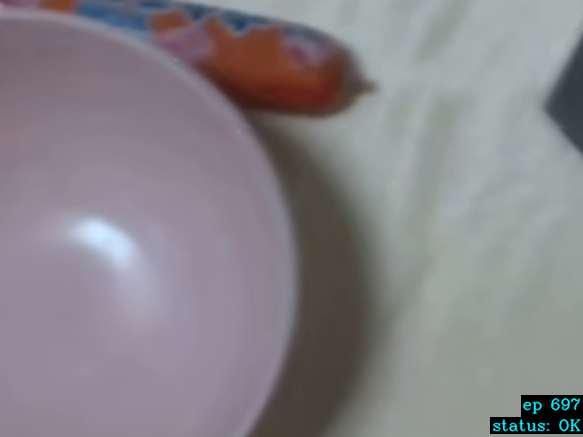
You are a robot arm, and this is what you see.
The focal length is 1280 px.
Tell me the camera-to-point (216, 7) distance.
Roughly 41.0 cm from the viewpoint.
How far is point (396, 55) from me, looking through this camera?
Its depth is about 42.8 cm.
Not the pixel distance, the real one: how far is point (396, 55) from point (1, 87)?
Approximately 13.1 cm.
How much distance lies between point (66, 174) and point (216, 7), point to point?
About 7.2 cm apart.
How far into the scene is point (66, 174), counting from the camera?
Maybe 39.5 cm.
